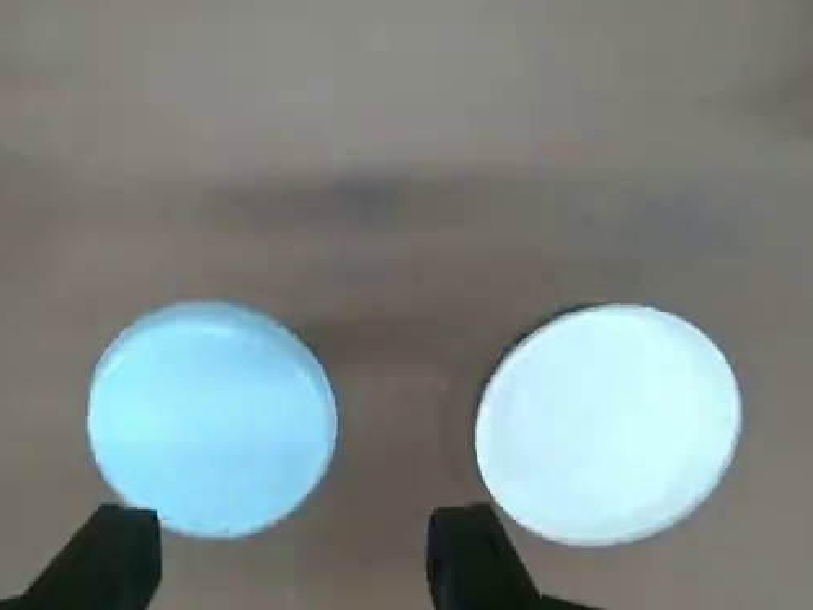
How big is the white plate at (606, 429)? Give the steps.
Physical span ≈ 18.9 cm
Edges: (475, 425), (740, 425)
Span in the image = 740 - 475 = 265 px
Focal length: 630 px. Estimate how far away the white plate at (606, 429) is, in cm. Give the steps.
Depth = focal length · physical span / span in the image = 630 · 18.9 / 265 = 44.9 cm
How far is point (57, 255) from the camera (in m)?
0.43
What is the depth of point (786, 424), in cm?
46.5
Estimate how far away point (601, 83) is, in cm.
39.9
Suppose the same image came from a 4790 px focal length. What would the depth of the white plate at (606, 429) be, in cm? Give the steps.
Depth = focal length · physical span / span in the image = 4790 · 18.9 / 265 = 341.6 cm
